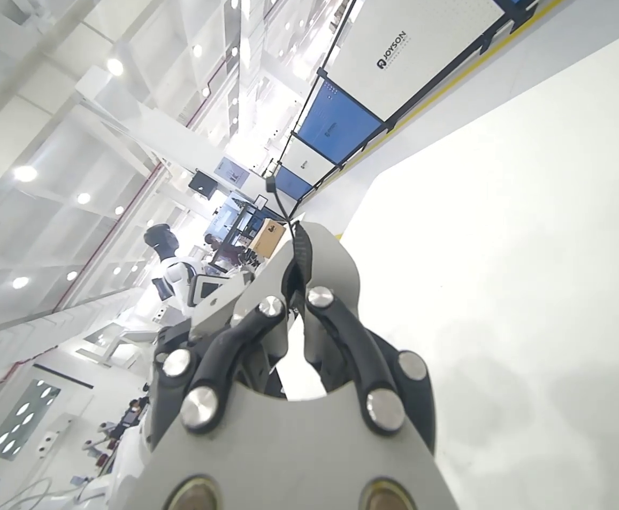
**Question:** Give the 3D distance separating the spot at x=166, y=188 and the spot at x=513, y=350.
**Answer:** 21.8 ft.

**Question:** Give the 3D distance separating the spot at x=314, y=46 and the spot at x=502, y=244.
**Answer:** 20.6 ft.

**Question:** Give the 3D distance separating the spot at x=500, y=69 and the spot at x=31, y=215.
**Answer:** 20.4 ft.

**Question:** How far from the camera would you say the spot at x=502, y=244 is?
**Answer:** 0.8 ft.

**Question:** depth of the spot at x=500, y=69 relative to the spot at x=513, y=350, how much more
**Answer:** 4.3 ft.

